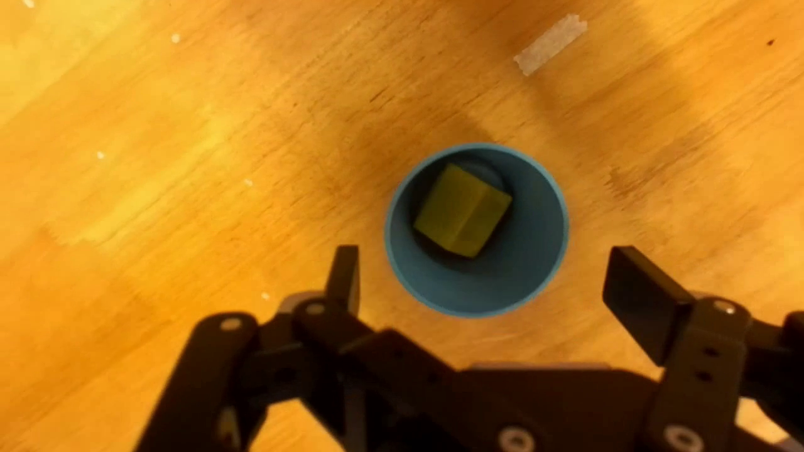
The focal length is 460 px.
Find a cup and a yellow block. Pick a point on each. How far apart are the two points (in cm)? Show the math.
Cup: at (531, 245), depth ≈ 22.2 cm
Yellow block: at (462, 210), depth ≈ 24.1 cm
Offset in the image plane ≈ 3.5 cm
Depth offset = 24.1 − 22.2 = 1.9 cm
Distance = √(offset in the image plane² + depth offset²) = √(3.5² + 1.9²) = 4.0 cm
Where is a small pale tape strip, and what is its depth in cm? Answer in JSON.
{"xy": [551, 43], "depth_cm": 25.4}
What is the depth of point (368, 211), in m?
0.276
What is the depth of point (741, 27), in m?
0.248
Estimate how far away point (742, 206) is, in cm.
26.6
